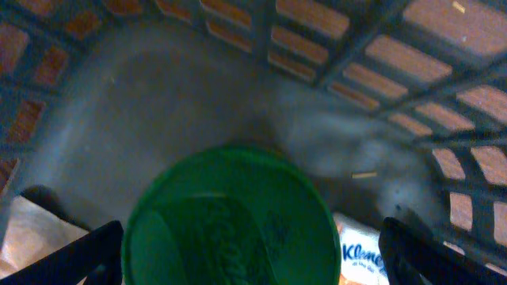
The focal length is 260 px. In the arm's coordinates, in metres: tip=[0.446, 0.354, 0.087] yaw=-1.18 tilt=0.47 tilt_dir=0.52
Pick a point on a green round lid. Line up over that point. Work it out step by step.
Green round lid: pixel (230, 226)
Where the gripper would land: (251, 233)
Error right in the image ≈ -0.004 m
Error up in the image ≈ 0.010 m
Image right, in the arm's axes = (cos(yaw), sin(yaw)) = (cos(-1.18), sin(-1.18)) = (0.381, -0.925)
Image up, in the arm's axes = (-sin(yaw), cos(yaw)) = (0.925, 0.381)
Move = error right × image right + error up × image up = -0.004 × (0.381, -0.925) + 0.010 × (0.925, 0.381) = (0.008, 0.008) m
Target = tip + move = (0.446, 0.354) + (0.008, 0.008) = (0.454, 0.362) m
Length of the move = √(0.008² + 0.008²) = 0.011 m
Lined up before the move (within 0.02 m)? 0.011 < 0.02, so yes
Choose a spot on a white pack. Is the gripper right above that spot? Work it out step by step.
White pack: pixel (360, 255)
Where the gripper would land: (251, 233)
Error right in the image ≈ 0.053 m
Error up in the image ≈ -0.023 m
Image right, in the arm's axes = (cos(yaw), sin(yaw)) = (cos(-1.18), sin(-1.18)) = (0.381, -0.925)
Image up, in the arm's axes = (-sin(yaw), cos(yaw)) = (0.925, 0.381)
Move = error right × image right + error up × image up = 0.053 × (0.381, -0.925) + (-0.023) × (0.925, 0.381) = (-0.001, -0.058) m
Target = tip + move = (0.446, 0.354) + (-0.001, -0.058) = (0.445, 0.296) m
Length of the move = √((-0.001)² + (-0.058)²) = 0.058 m
Lined up (within 0.02 m)? 0.058 ≥ 0.02, so no
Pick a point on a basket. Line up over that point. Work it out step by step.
Basket: pixel (356, 47)
Where the gripper would land: (251, 233)
Error right in the image ≈ 0.037 m
Error up in the image ≈ 0.067 m
Image right, in the arm's axes = (cos(yaw), sin(yaw)) = (cos(-1.18), sin(-1.18)) = (0.381, -0.925)
Image up, in the arm's axes = (-sin(yaw), cos(yaw)) = (0.925, 0.381)
Move = error right × image right + error up × image up = 0.037 × (0.381, -0.925) + 0.067 × (0.925, 0.381) = (0.076, -0.009) m
Target = tip + move = (0.446, 0.354) + (0.076, -0.009) = (0.522, 0.345) m
Length of the move = √(0.076² + (-0.009)²) = 0.077 m
Lined up before the move (within 0.02 m)? 0.077 ≥ 0.02, so no
